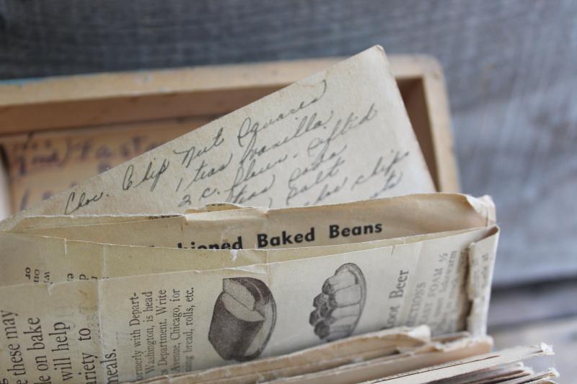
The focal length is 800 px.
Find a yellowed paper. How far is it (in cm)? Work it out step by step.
Location: (287, 225)
Endpoints: (16, 229), (492, 215)
Apparent span = √((492 − 16)² + (229 − 215)²) = 476 px
Real span ≈ 11.5 cm
Depth = focal length × real span / apparent span = 800 × 11.5 / 476 = 19.3 cm
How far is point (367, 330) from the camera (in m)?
0.207
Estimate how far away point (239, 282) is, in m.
0.185
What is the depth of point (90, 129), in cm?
24.0
